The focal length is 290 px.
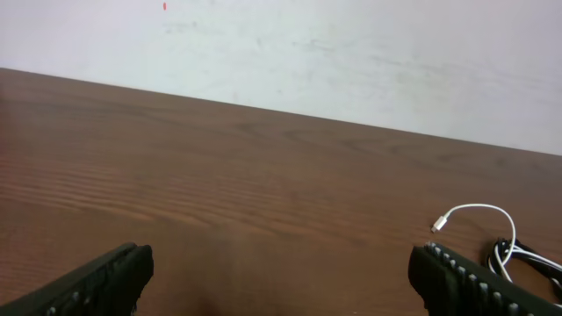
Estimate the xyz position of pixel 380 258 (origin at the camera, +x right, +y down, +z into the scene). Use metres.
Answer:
(0.108, 0.111, 0.315)

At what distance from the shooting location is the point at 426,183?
46.0 cm

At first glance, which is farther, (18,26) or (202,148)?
(18,26)

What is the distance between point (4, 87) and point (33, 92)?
0.162 ft

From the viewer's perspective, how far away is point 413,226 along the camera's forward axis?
1.208 feet

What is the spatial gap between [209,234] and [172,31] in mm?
403

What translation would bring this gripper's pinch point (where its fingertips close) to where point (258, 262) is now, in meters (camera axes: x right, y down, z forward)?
(-0.024, 0.070, 0.190)

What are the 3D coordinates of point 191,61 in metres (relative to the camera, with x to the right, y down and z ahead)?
(-0.176, -0.187, 0.549)

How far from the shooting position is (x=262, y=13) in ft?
1.66

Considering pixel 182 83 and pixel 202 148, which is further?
pixel 182 83

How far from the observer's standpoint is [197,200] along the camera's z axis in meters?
0.34

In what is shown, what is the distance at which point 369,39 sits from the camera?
0.53 meters

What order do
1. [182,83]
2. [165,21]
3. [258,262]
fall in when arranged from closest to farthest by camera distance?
[258,262]
[165,21]
[182,83]

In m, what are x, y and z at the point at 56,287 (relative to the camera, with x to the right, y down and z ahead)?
(-0.050, 0.029, 0.063)

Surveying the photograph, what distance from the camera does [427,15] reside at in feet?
1.68

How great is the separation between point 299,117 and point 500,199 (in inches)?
14.87

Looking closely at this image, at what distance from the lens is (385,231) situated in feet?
1.15

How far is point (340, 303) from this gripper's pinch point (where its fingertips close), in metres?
0.20

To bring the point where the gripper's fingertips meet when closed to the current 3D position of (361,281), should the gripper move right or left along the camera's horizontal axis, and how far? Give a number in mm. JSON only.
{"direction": "right", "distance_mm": 80}

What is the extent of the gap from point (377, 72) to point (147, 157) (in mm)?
443

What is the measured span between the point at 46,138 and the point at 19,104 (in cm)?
13.1

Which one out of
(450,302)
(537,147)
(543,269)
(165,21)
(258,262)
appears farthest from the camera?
(537,147)

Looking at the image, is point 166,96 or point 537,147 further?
point 537,147

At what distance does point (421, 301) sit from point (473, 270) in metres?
0.25

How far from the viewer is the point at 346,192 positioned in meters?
0.40

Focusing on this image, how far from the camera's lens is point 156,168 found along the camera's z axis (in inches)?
14.99

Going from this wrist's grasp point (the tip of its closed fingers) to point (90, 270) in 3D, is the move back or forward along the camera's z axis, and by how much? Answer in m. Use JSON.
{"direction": "back", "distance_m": 0.024}
